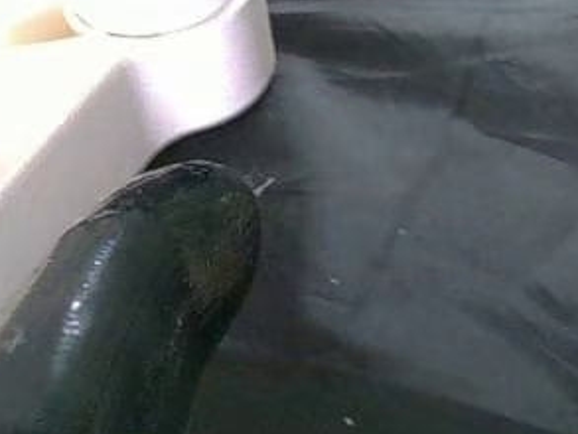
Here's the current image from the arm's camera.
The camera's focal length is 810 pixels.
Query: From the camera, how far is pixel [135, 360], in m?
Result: 0.068
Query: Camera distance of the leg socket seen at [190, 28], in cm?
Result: 22.6
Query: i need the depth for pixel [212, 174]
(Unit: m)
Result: 0.099
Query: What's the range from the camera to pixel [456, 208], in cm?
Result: 21.7
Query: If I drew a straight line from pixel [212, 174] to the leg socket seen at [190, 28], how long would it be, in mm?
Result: 136
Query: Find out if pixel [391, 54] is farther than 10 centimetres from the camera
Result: Yes.
